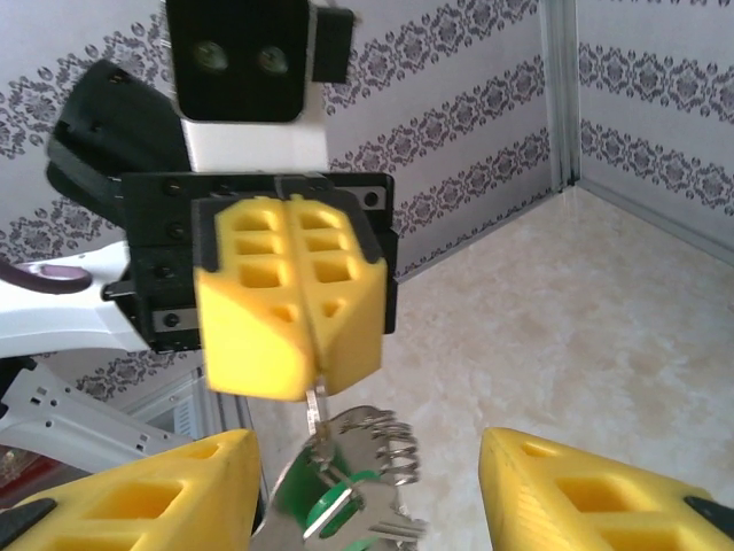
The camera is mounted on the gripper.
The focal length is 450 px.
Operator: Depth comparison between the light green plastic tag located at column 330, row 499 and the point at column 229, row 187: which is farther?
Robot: The point at column 229, row 187
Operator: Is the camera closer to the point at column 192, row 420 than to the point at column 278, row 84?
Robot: No
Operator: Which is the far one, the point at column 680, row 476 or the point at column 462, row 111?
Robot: The point at column 462, row 111
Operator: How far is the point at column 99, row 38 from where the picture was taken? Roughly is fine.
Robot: 526 millimetres
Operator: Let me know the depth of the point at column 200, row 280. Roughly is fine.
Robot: 113 millimetres
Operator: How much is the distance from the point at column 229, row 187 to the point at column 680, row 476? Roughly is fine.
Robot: 536 millimetres
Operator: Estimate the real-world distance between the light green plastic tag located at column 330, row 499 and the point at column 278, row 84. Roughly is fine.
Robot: 126 millimetres
